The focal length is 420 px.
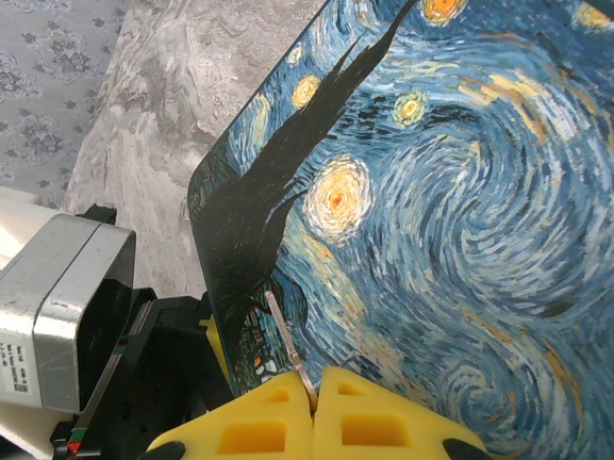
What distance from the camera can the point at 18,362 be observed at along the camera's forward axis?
0.350ft

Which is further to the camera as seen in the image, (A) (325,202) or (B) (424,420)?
(A) (325,202)

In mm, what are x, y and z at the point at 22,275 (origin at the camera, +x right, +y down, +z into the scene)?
(-72, 11, 104)

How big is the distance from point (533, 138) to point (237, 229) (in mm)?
95

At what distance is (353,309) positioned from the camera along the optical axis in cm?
10.4

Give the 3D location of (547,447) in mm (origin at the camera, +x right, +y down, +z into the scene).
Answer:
(41, 38, 70)

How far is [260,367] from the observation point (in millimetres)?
125

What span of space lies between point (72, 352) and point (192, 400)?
0.314 feet

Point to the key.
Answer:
[285,341]

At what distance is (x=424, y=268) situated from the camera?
9.3 centimetres

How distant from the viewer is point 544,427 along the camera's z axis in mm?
71

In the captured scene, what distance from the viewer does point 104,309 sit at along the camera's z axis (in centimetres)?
11.9

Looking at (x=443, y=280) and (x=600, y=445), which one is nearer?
(x=600, y=445)

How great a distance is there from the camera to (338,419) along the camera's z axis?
0.07 metres

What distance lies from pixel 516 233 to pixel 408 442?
0.144ft

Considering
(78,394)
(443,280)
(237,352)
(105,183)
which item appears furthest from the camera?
(105,183)

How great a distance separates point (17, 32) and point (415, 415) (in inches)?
25.12

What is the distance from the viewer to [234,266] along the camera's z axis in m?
0.14
